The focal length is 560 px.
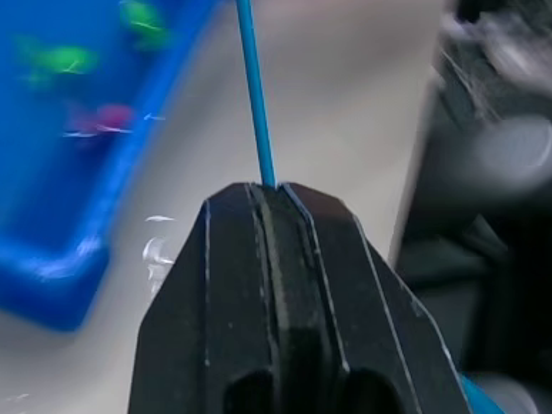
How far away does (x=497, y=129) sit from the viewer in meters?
0.53

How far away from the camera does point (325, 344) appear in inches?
2.36

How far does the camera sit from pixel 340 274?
66mm

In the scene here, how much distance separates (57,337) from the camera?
24.7 centimetres

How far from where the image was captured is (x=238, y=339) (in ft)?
0.19

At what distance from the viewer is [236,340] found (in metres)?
0.06

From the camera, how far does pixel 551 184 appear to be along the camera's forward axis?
1.569ft

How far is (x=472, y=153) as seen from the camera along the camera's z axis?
0.53m
